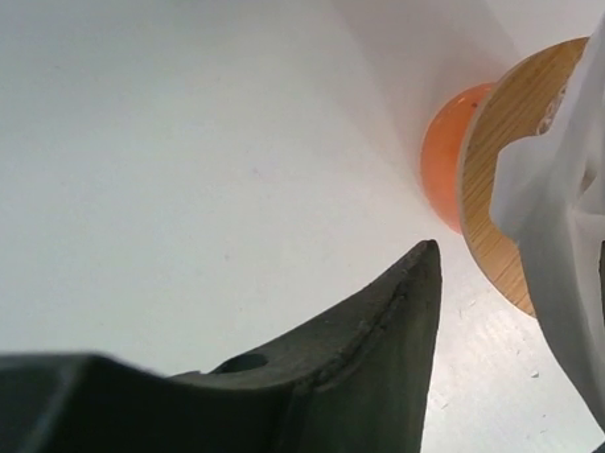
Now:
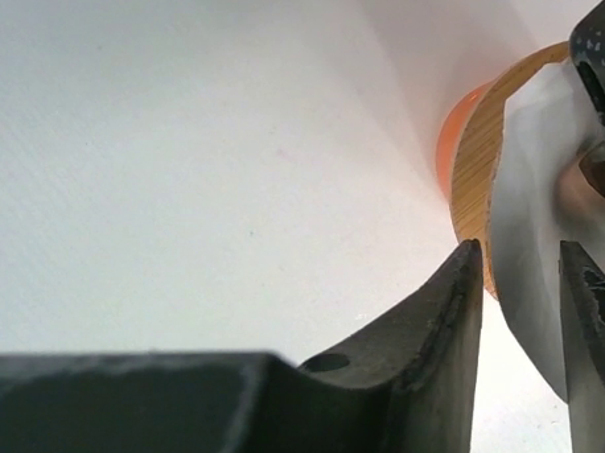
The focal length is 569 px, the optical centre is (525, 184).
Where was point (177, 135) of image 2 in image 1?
[151, 155]
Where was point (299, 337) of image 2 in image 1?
hidden
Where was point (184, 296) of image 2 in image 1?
[164, 323]
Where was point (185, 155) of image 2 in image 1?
[160, 175]
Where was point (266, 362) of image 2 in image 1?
on the gripper
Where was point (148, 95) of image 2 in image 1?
[118, 115]
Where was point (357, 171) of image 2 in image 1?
[342, 183]
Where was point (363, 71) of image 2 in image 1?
[345, 82]
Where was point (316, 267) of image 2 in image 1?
[303, 284]
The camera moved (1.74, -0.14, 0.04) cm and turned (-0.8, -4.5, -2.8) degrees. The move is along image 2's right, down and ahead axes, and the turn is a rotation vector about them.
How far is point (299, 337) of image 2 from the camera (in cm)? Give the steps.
Match in image 1: hidden, so can't triangulate
Depth by eye ≈ 30.8 cm
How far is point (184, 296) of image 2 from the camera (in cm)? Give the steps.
Match in image 1: (164, 323)
Lens distortion: small
With the camera's turn undone = (164, 323) rotated by (0.8, 4.5, 2.8) degrees = (219, 293)
Shift in x = 219 − 184 = 35 px
Pixels from centre = 219 − 525 = -306 px
Depth = (focal length × move right − pixels from centre × move ahead) / shift = (569 × 1.74 − (-306) × 0.04) / 35 = (990.06 − (-12.24)) / 35 = 1002.3 / 35 = 28.6 cm
